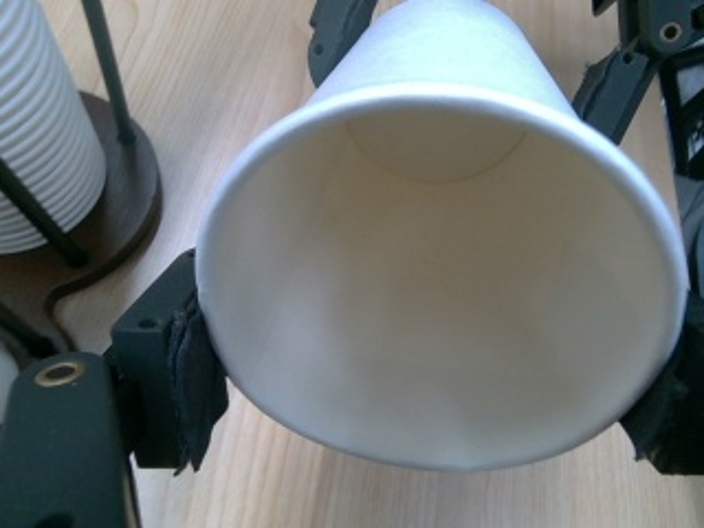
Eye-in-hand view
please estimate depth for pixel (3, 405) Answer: 0.159 metres
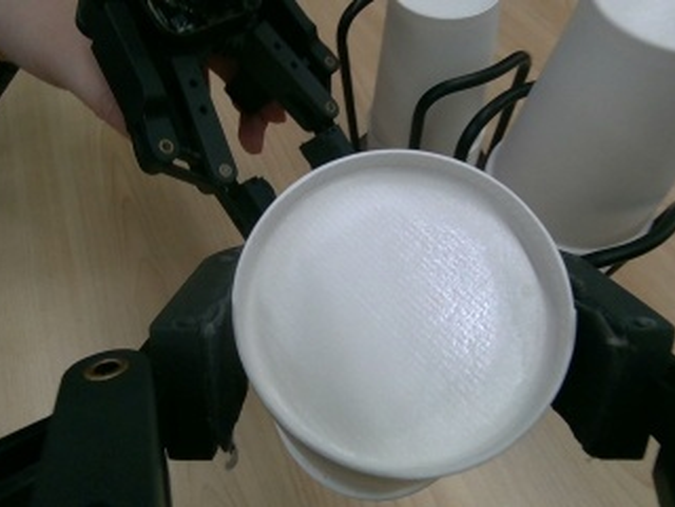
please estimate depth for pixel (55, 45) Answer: 0.196 metres
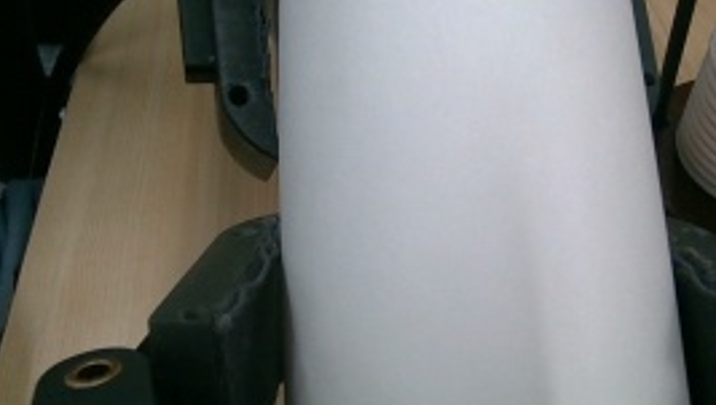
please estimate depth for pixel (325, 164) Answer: 0.075 metres
